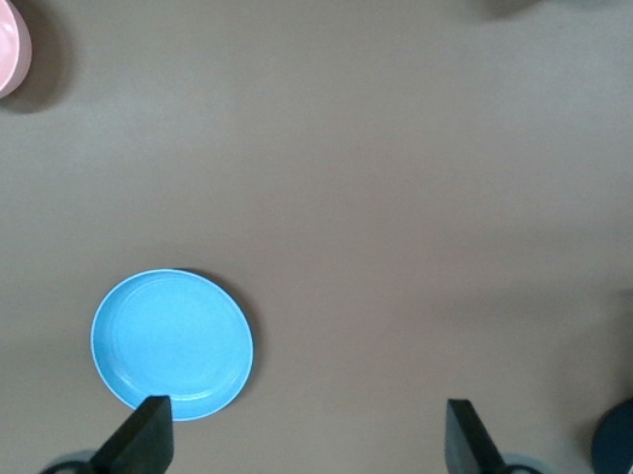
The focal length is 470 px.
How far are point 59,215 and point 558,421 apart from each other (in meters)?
0.686

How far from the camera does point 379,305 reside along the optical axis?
0.577 metres

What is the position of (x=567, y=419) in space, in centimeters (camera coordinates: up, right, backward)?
(-24.1, 33.1, -59.1)

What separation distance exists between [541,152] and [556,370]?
11.01 inches

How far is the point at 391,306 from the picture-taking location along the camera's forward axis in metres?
0.576

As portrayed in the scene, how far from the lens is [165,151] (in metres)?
0.557

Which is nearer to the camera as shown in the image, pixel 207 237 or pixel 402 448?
pixel 207 237

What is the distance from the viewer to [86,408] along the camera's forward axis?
0.628 m

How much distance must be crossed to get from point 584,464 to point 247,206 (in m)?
0.563

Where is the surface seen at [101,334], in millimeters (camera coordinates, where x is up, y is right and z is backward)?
(-121, -265, -591)

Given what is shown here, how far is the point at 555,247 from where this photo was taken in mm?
550

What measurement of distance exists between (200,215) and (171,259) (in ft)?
0.222

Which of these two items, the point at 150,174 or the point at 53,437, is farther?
the point at 53,437

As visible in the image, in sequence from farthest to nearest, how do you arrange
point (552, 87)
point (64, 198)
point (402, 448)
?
point (402, 448) > point (64, 198) > point (552, 87)

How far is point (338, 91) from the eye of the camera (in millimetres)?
532

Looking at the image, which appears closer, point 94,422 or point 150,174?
point 150,174

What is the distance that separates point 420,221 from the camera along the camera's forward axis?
554 millimetres

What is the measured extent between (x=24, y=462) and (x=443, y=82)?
73.3 centimetres

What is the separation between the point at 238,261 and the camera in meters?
0.577

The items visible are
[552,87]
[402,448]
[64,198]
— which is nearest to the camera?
[552,87]

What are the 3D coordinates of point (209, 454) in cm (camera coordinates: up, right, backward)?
(-29.2, -14.4, -63.1)

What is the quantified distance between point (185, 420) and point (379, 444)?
259 millimetres

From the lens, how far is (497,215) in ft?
1.795
